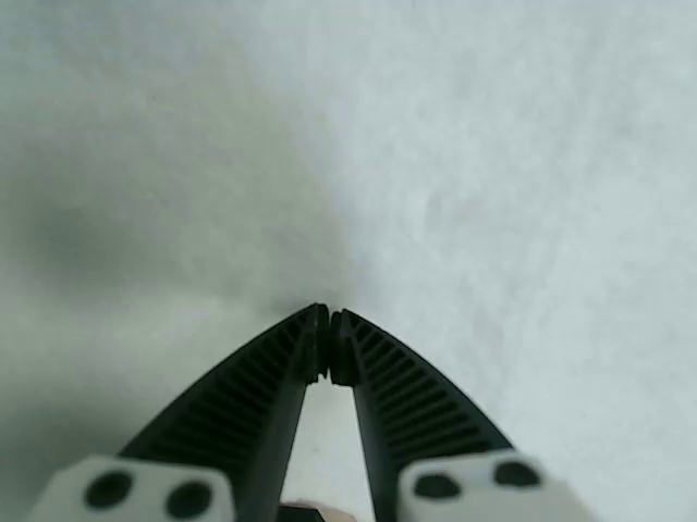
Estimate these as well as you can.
Is the point at <258, 389> farther from the camera than the point at <416, 170>? Return a boolean. False
Is the point at <178, 327> farther from the camera than the point at <364, 350>? Return a boolean. True
How far is the point at <205, 241> from where the picture was taken? Answer in a sentence. By my estimate, the point at <205, 241> is 12.8 cm from the camera.
Less than 30 cm between the lens and the point at <326, 365>? Return a boolean. True
Could you estimate how far the point at <382, 197> is from the camera? Answer in a sentence. The point at <382, 197> has a depth from the camera of 12.3 cm.
How far would I have to move to get from the point at <364, 350> to the point at <382, 197> in a straight line? Reply in plain English. Straight-line distance, the point at <364, 350> to the point at <382, 197>: 3.8 cm.
what is distance between the point at <326, 365> and the point at <205, 241>
Answer in a sentence. The actual distance between the point at <326, 365> and the point at <205, 241> is close to 4.5 cm.
